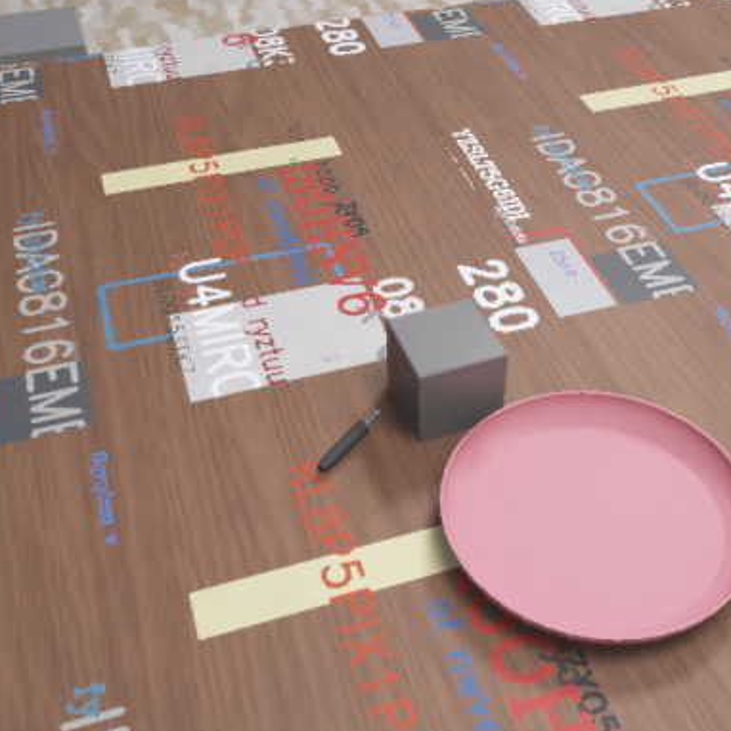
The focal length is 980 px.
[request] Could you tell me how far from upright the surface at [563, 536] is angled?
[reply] Roughly 90°.
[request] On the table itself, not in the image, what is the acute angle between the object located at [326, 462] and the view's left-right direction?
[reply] Roughly 53°.
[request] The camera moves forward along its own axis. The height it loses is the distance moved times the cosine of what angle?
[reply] Roughly 47°.
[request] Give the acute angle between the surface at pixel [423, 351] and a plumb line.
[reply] Roughly 90°.
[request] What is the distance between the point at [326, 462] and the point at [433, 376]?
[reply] Roughly 0.068 meters.
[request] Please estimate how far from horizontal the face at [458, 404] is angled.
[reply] Roughly 90°.
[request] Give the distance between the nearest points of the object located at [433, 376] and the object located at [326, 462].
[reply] Roughly 0.011 meters.
